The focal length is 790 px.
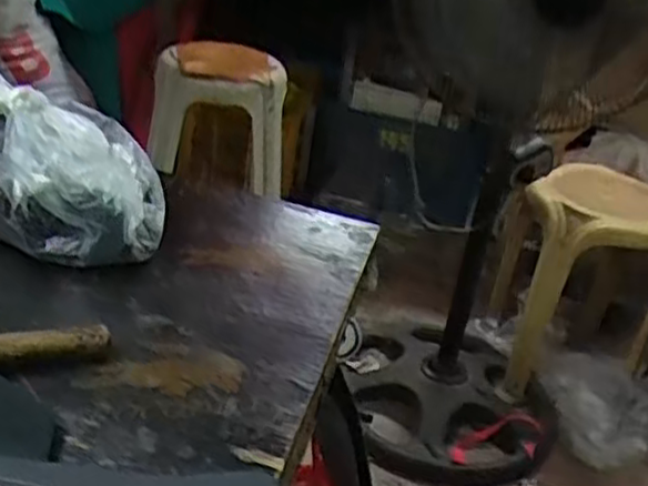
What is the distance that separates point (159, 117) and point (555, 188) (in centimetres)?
94.6

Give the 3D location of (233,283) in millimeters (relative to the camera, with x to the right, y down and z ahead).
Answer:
(-72, 32, 628)

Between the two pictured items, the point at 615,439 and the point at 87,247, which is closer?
the point at 87,247

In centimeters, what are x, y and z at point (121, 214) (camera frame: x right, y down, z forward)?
(-15.2, -2.1, 59.0)

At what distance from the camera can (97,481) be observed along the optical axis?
428 millimetres

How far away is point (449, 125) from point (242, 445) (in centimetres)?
196.0

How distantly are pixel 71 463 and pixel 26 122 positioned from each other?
0.978 feet

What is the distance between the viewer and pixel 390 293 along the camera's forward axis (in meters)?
1.879

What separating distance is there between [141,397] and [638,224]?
1.212 metres

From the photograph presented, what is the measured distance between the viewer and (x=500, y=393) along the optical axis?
164.1 centimetres

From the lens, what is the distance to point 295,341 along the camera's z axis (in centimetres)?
58.0

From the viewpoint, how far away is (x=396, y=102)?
8.260 feet

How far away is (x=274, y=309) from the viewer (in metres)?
0.610

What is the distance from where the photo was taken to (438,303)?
6.040 ft

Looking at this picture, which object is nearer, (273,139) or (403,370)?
(403,370)

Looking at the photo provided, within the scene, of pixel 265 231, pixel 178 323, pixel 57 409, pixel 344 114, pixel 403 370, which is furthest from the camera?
pixel 344 114

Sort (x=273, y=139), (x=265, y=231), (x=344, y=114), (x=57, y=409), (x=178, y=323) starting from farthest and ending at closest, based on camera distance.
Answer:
(x=344, y=114) > (x=273, y=139) > (x=265, y=231) > (x=178, y=323) > (x=57, y=409)

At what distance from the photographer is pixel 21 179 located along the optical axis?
1.895 ft

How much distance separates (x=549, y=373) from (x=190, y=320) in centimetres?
125.5

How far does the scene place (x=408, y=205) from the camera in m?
2.427

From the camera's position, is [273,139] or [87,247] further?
[273,139]

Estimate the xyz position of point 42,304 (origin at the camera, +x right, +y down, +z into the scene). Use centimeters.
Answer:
(-20.6, 4.5, 57.4)

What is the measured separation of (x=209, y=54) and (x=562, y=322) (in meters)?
1.017
